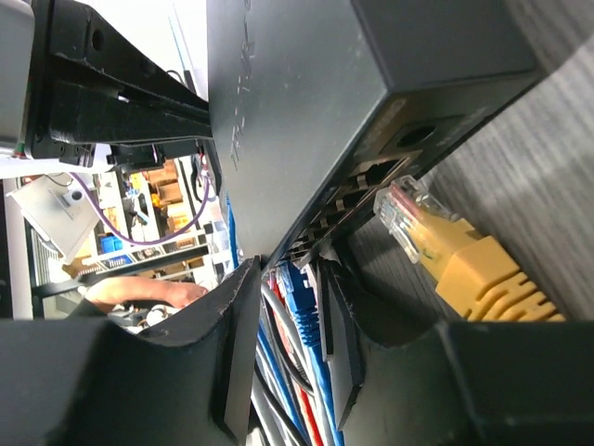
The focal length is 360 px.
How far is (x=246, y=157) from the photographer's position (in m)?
0.134

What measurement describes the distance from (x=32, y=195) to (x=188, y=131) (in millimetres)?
825

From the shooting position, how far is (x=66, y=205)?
92.2 cm

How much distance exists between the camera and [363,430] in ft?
0.241

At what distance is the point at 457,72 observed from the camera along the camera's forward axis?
0.161 ft

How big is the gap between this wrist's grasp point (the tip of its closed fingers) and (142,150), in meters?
0.432

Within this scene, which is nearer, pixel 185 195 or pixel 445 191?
pixel 445 191

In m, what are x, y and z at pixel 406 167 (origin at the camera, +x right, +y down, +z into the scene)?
(0.023, -0.012, 0.077)

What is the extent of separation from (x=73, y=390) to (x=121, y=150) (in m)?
0.520

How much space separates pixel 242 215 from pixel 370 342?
0.353 ft

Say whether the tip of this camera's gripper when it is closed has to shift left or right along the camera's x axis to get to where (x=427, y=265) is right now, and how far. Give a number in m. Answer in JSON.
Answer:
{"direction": "right", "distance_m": 0.029}

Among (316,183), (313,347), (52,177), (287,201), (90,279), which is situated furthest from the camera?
(90,279)

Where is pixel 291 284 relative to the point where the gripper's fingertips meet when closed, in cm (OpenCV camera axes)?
(0.0, 1.0, 1.2)

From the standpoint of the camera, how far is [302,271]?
0.167 metres

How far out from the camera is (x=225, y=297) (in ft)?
0.317

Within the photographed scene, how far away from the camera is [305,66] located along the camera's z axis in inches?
2.76

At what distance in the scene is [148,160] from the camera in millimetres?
506

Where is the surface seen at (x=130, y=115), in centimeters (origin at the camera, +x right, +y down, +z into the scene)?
(-8.0, -5.1, 17.1)

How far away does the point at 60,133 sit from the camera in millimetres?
140

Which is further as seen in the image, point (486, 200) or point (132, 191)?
point (132, 191)

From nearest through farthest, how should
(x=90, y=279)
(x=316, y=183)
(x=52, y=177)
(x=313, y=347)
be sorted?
(x=316, y=183) < (x=313, y=347) < (x=52, y=177) < (x=90, y=279)

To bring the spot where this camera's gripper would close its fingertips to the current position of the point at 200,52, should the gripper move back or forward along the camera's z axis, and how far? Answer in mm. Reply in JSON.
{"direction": "forward", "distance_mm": 265}

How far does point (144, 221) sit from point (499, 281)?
3.537 metres

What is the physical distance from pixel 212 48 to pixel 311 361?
143mm

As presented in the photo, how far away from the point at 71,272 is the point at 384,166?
3.758 meters

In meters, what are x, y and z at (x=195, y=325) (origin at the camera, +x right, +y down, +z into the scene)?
(-0.022, 0.022, 0.076)

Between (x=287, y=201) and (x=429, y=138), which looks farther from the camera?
(x=287, y=201)
